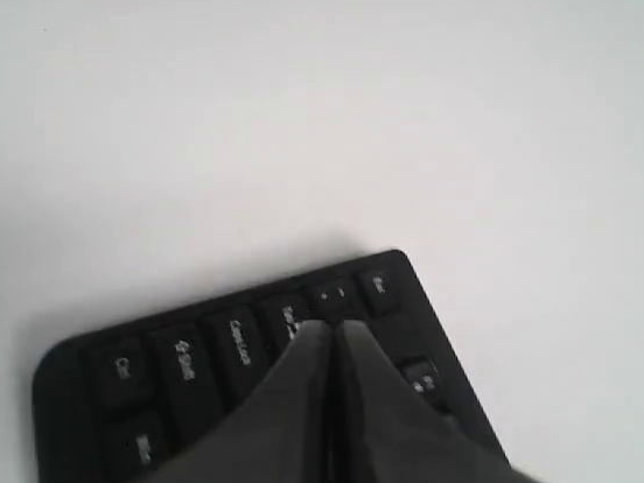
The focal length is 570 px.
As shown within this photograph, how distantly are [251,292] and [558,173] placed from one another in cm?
19.1

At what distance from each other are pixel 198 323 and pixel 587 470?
166mm

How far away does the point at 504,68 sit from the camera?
337 mm

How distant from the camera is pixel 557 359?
0.839 feet

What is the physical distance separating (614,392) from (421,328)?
103mm

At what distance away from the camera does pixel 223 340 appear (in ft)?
0.644

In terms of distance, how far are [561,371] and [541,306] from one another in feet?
0.099

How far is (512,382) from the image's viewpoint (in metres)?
0.244

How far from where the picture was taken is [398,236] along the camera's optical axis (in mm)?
262

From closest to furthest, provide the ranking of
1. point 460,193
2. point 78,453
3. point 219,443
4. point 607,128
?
point 219,443
point 78,453
point 460,193
point 607,128

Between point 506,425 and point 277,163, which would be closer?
point 506,425

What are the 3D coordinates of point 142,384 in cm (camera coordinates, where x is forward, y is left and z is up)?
(18.4, 5.7, -4.5)

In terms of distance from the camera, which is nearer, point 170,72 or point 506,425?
point 506,425

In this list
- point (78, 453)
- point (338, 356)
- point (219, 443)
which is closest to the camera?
point (219, 443)

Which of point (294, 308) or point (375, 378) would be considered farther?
point (294, 308)

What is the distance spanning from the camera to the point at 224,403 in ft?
0.617

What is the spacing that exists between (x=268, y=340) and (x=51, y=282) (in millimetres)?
81

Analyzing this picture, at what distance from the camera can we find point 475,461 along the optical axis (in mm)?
66

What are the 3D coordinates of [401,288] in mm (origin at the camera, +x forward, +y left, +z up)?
(226, -31, -19)

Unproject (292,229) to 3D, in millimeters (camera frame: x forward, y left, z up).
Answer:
(247, 13, 5)

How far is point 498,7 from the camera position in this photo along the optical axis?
36.2 cm

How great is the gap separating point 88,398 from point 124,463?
0.92 inches

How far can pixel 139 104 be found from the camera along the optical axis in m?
0.253
